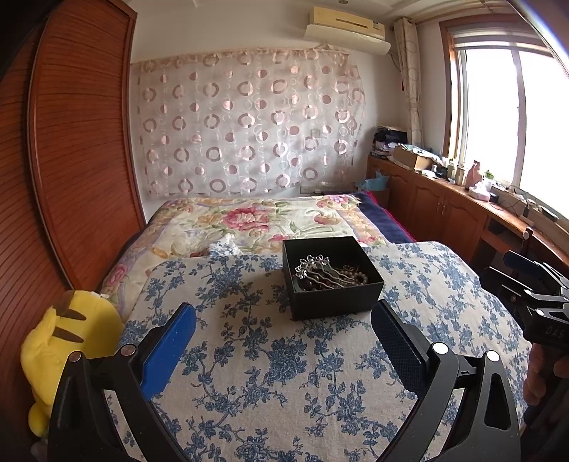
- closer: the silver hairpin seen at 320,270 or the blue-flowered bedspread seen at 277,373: The blue-flowered bedspread.
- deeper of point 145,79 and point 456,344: Point 145,79.
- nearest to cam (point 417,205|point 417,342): Point 417,342.
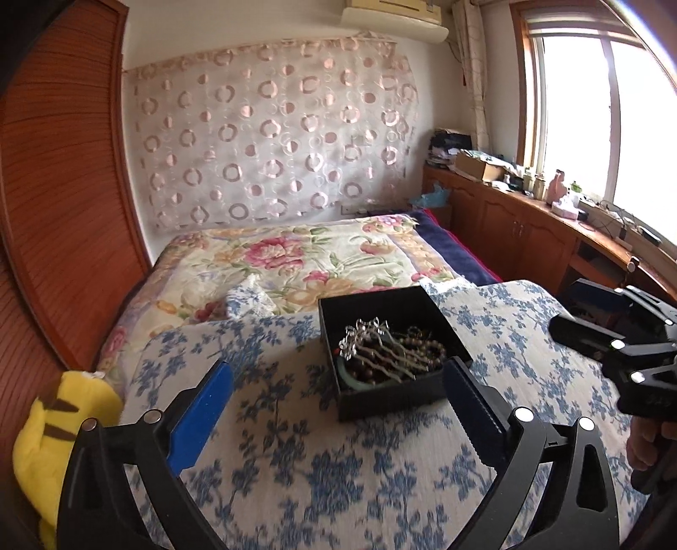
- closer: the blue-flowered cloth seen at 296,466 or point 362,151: The blue-flowered cloth seen at 296,466.
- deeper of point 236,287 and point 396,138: Point 396,138.
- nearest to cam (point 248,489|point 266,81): Point 248,489.
